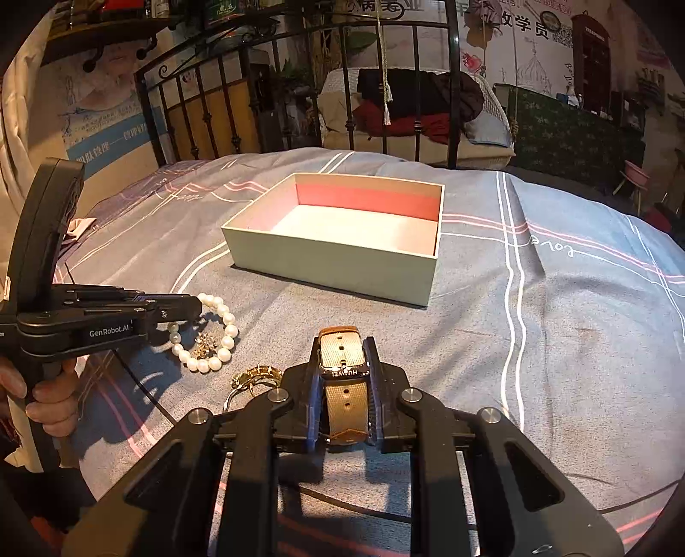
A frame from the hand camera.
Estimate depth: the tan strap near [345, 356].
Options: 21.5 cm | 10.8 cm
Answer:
10.8 cm
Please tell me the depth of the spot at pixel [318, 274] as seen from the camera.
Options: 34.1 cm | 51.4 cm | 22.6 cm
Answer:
22.6 cm
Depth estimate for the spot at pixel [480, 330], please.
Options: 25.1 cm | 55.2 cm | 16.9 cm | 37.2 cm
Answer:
16.9 cm
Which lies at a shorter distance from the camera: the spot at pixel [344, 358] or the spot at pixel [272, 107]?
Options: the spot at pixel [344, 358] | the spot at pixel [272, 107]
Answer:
the spot at pixel [344, 358]
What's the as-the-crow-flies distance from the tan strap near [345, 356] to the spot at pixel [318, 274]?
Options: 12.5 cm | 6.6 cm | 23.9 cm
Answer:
12.5 cm
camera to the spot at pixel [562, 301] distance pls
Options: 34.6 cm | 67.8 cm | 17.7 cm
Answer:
17.7 cm
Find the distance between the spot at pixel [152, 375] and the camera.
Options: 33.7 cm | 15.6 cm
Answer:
15.6 cm
